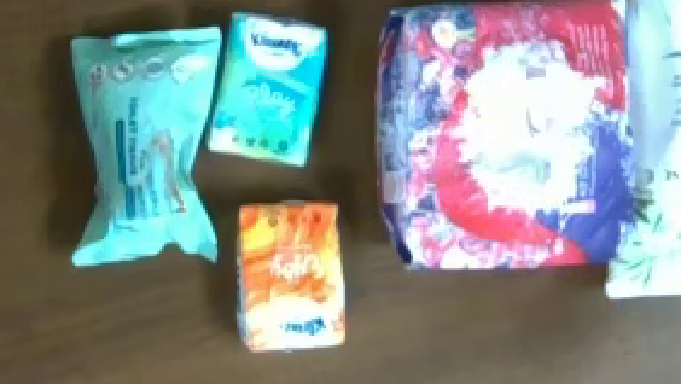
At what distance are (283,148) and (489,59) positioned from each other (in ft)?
0.370

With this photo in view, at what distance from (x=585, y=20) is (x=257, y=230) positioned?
20.0 centimetres

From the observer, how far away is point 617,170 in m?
0.412

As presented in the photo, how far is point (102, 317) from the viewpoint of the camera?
1.360ft

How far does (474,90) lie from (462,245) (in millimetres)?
77

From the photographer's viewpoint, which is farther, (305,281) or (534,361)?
(534,361)

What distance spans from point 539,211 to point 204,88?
0.590 ft

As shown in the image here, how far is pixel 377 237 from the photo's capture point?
0.444m

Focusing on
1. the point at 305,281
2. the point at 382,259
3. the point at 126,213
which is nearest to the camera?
the point at 126,213

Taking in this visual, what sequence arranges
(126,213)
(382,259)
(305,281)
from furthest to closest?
(382,259)
(305,281)
(126,213)

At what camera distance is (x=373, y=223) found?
17.48 inches

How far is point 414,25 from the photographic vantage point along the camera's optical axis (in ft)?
1.310

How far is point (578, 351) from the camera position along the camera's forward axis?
0.460m

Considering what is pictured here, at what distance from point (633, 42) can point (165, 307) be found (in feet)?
0.952

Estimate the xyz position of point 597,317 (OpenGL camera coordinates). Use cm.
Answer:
(14.4, -7.1, -46.4)

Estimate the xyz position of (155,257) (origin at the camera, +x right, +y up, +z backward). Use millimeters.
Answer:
(-101, -35, -421)

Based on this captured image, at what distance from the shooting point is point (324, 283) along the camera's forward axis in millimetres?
412

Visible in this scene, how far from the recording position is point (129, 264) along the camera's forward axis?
0.419m

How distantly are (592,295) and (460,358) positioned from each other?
0.085m

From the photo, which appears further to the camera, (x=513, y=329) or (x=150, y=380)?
(x=513, y=329)

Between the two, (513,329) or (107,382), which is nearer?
(107,382)

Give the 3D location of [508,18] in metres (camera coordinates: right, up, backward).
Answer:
(0.084, 0.089, -0.407)

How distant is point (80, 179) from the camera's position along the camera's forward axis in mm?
417
